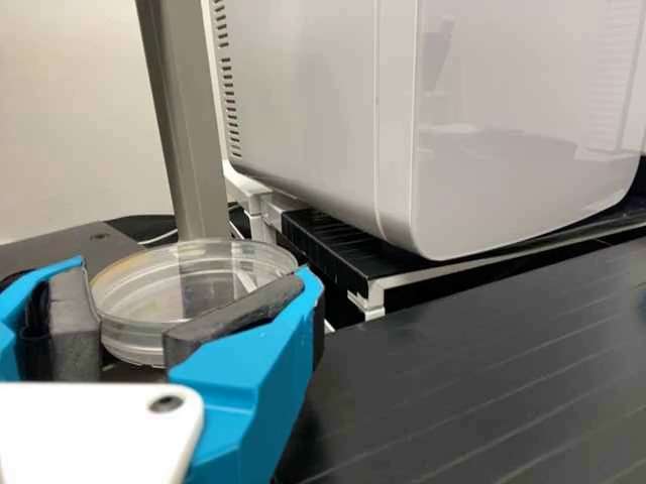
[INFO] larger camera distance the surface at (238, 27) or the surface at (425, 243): The surface at (238, 27)
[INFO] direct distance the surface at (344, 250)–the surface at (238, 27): 0.25 metres
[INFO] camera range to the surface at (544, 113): 0.31 metres
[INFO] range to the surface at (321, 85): 0.33 metres
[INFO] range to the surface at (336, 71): 0.31 metres
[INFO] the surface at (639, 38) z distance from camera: 0.34 metres
